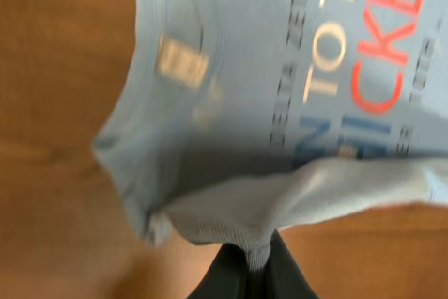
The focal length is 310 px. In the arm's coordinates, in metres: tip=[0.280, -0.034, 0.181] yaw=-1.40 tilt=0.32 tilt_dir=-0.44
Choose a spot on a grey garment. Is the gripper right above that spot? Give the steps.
Grey garment: at (302, 98)
Going straight down, the gripper lands at: (216, 128)
Error right in the image ≈ 0.080 m
Error up in the image ≈ 0.027 m
Image right, in the arm's axes = (cos(yaw), sin(yaw)) = (cos(-1.40), sin(-1.40)) = (0.170, -0.985)
Image up, in the arm's axes = (-sin(yaw), cos(yaw)) = (0.985, 0.170)
Move = error right × image right + error up × image up = 0.080 × (0.170, -0.985) + 0.027 × (0.985, 0.170) = (0.040, -0.074) m
Target = tip + move = (0.280, -0.034) + (0.040, -0.074) = (0.320, -0.108) m
Distance to move = √(0.040² + (-0.074)²) = 0.084 m
Lined up (within 0.02 m)? 0.084 ≥ 0.02, so no
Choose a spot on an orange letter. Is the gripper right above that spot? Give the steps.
Orange letter: at (379, 108)
Going straight down, the gripper lands at: (216, 128)
Error right in the image ≈ 0.160 m
Error up in the image ≈ 0.016 m
Image right, in the arm's axes = (cos(yaw), sin(yaw)) = (cos(-1.40), sin(-1.40)) = (0.170, -0.985)
Image up, in the arm's axes = (-sin(yaw), cos(yaw)) = (0.985, 0.170)
Move = error right × image right + error up × image up = 0.160 × (0.170, -0.985) + 0.016 × (0.985, 0.170) = (0.043, -0.155) m
Target = tip + move = (0.280, -0.034) + (0.043, -0.155) = (0.323, -0.189) m
Distance to move = √(0.043² + (-0.155)²) = 0.161 m
Lined up (within 0.02 m)? 0.161 ≥ 0.02, so no
